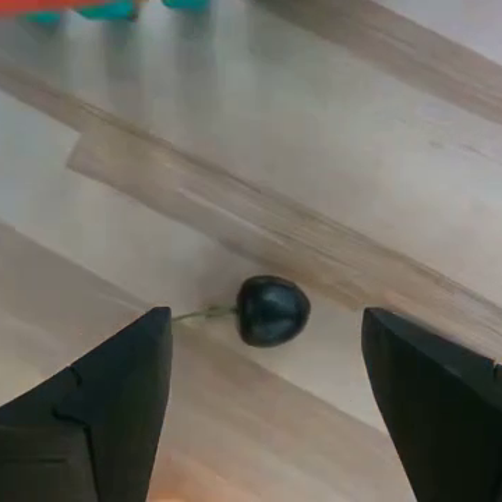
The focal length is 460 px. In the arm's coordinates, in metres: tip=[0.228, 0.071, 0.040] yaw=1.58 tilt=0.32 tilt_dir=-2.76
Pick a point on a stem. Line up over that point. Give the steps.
Stem: at (207, 314)
Spot straight below the gripper: (282, 298)
Gap right in the picture ≈ -0.028 m
Gap up in the picture ≈ -0.008 m
Picture right, in the arm's axes = (cos(yaw), sin(yaw)) = (cos(1.58), sin(1.58)) = (-0.009, 1.000)
Picture up, in the arm's axes = (-sin(yaw), cos(yaw)) = (-1.000, -0.009)
Move = gap right × picture right + gap up × picture up = -0.028 × (-0.009, 1.000) + (-0.008) × (-1.000, -0.009) = (0.008, -0.028) m
New position = tip + move = (0.228, 0.071) + (0.008, -0.028) = (0.236, 0.043) m
Distance to move = √(0.008² + (-0.028)²) = 0.029 m
Lined up before the move (within 0.02 m)? 0.029 ≥ 0.02, so no
